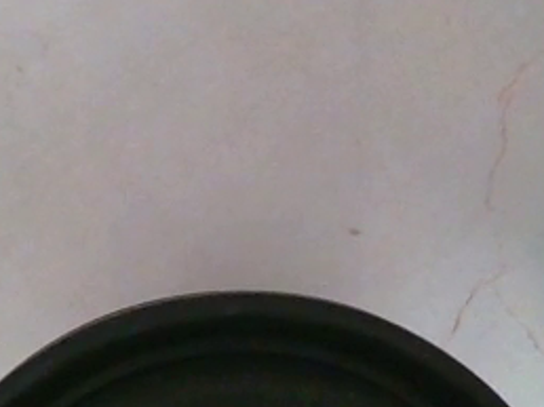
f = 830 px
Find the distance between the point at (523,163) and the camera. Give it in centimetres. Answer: 21.7 cm.
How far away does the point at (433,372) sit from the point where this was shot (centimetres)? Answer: 9.9 cm.
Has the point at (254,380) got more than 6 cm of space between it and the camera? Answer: Yep.
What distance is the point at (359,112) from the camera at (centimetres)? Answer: 21.6 cm.
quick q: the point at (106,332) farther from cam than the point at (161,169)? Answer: Nope.
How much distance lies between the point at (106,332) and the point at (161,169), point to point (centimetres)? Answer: 12.0 cm.
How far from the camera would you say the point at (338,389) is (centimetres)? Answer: 9.2 cm.
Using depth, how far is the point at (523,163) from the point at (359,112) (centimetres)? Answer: 4.4 cm.
